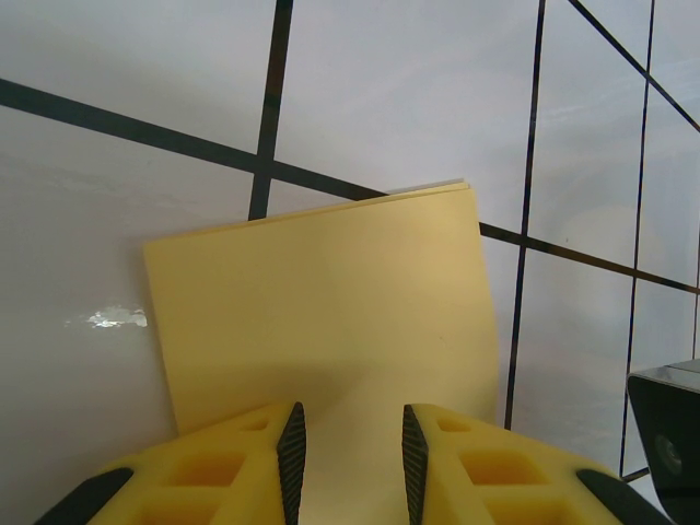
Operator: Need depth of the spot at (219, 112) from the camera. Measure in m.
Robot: 0.085 m.
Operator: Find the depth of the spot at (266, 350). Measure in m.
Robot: 0.092 m.
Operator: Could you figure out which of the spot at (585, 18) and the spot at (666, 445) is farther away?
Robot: The spot at (585, 18).
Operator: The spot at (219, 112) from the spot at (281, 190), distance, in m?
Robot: 0.020 m.
